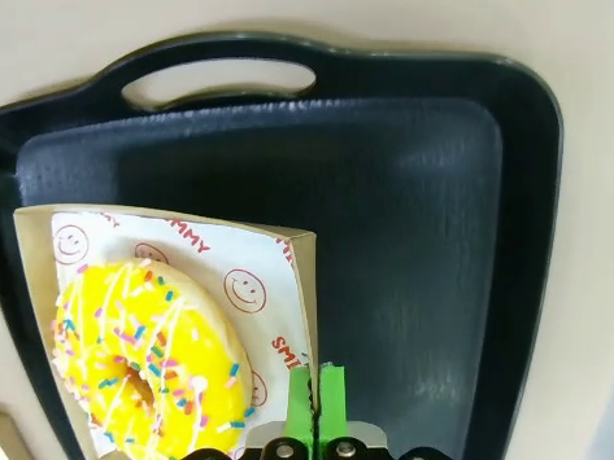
Operator: Estimate depth: the paper-lined cardboard box at <282, 272>. Report lengths in mm.
Robot: 145 mm.
Operator: Next: the black tray at <410, 206> or the yellow sprinkled donut at <152, 364>, which is closer to the camera?
Robot: The yellow sprinkled donut.
Operator: What's the depth of the surface at <146, 261> in this frame? Report lengths in mm.
Robot: 153 mm.
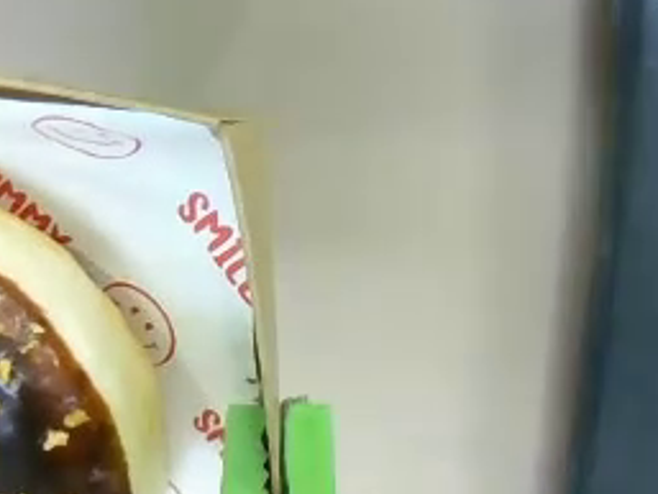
Operator: Estimate depth: the surface at <47, 152>. Report lengths in mm.
Robot: 137 mm.
Operator: Next: the surface at <544, 351> or the surface at <44, 377>, which is closer to the camera?
Robot: The surface at <44, 377>.
Operator: What's the depth of the surface at <313, 374> in this frame? Report lengths in mm.
Robot: 408 mm.
